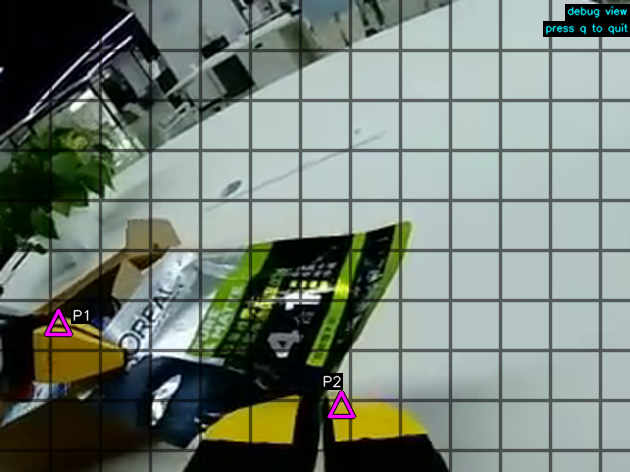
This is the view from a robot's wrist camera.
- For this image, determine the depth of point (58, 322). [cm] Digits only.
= 18.3
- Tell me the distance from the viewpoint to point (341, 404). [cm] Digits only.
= 10.9
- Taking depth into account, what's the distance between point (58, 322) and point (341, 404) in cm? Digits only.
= 16.5
